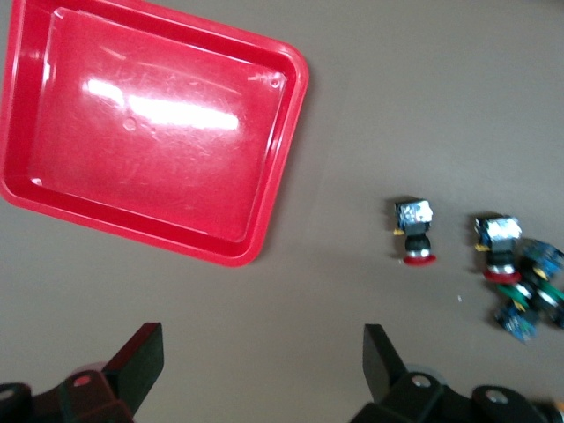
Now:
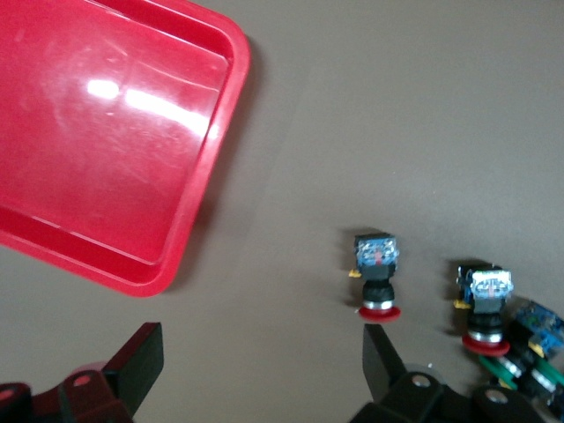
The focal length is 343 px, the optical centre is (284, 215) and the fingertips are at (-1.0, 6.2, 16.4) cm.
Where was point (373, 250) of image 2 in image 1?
[412, 212]
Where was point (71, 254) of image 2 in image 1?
[176, 239]
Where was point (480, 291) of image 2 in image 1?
[496, 235]
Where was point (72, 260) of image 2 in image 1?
[178, 243]
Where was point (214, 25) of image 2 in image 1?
[281, 52]
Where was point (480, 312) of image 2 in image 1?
[496, 251]
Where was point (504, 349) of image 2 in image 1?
[516, 277]
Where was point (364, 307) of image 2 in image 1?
[408, 257]
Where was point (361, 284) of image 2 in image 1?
[404, 239]
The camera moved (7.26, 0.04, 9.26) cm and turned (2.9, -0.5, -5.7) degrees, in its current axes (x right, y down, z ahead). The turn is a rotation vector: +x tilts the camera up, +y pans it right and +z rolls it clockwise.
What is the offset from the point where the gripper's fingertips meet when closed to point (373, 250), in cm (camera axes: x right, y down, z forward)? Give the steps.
Same point in image 1: (412, 212)
Lens distortion: small
Corrected for the turn = (412, 212) rotated by (-2.9, 0.5, 5.7) degrees = (414, 242)
Shift in x = 414 - 373 = 41 px
Pixels from centre = 414 - 284 = 130 px
Depth = (focal length * move right - pixels from centre * move ahead) / shift = (343 * 7.26 - 130 * 9.26) / 41 = (2490.18 - 1203.8) / 41 = 1286.38 / 41 = 31.4 cm
Right of the camera = (x - centre x) * depth / focal length = (373 - 284) * 31.4 / 343 = 8.1 cm
Down from the camera = (y - centre y) * depth / focal length = (250 - 215) * 31.4 / 343 = 3.2 cm
From the fingertips = (right, down, depth) - fingertips = (8.1, 3.2, 31.4) - (-1.0, 6.2, 16.4) = (9.1, -3.0, 15.0) cm
Would the fingertips close on that exact spot? no
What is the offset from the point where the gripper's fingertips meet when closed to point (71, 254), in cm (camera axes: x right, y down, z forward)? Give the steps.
Same point in image 1: (176, 239)
Lens distortion: small
Corrected for the turn = (176, 239) rotated by (-2.9, 0.5, 5.7) degrees = (176, 246)
Shift in x = 176 - 71 = 105 px
Pixels from centre = 176 - 284 = -108 px
Depth = (focal length * move right - pixels from centre * move ahead) / shift = (343 * 7.26 - (-108) * 9.26) / 105 = (2490.18 - (-1000.08)) / 105 = 3490.26 / 105 = 33.2 cm
Right of the camera: about -20.9 cm
Down from the camera: about 3.8 cm
From the fingertips = (right, down, depth) - fingertips = (-20.9, 3.8, 33.2) - (-1.0, 6.2, 16.4) = (-19.9, -2.4, 16.8) cm
Would the fingertips close on that exact spot? no
